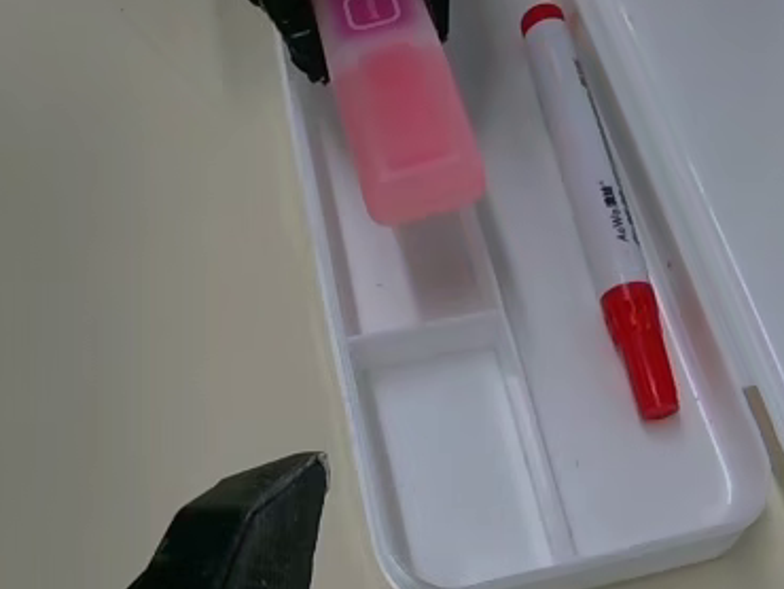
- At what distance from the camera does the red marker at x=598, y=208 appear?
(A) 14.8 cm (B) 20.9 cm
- B
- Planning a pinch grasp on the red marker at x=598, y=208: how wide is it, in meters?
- 0.013 m
